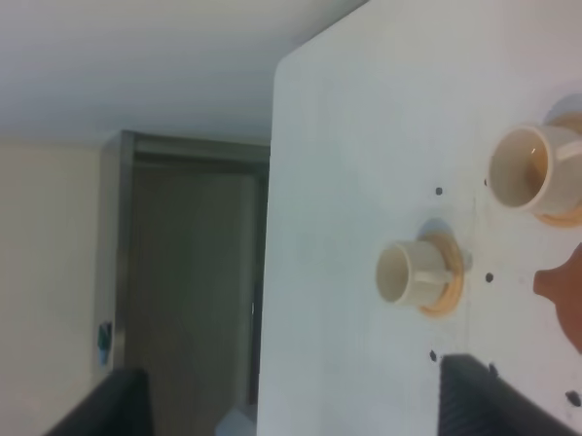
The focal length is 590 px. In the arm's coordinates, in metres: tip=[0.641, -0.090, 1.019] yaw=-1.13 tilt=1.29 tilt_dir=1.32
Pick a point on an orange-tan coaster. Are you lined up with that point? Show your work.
Orange-tan coaster: at (442, 240)
Where the gripper would land if lowered straight down: right of the picture
Gap right in the picture ≈ -0.270 m
Gap up in the picture ≈ 0.120 m
Picture right, in the arm's axes = (cos(yaw), sin(yaw)) = (cos(-1.13), sin(-1.13)) = (0.427, -0.904)
Picture up, in the arm's axes = (-sin(yaw), cos(yaw)) = (0.904, 0.427)
Move = gap right × picture right + gap up × picture up = -0.270 × (0.427, -0.904) + 0.120 × (0.904, 0.427) = (-0.007, 0.295) m
New position = tip + move = (0.641, -0.090) + (-0.007, 0.295) = (0.634, 0.205) m
Length of the move = √((-0.007)² + 0.295²) = 0.295 m
Lined up (within 0.02 m)? 0.295 ≥ 0.02, so no
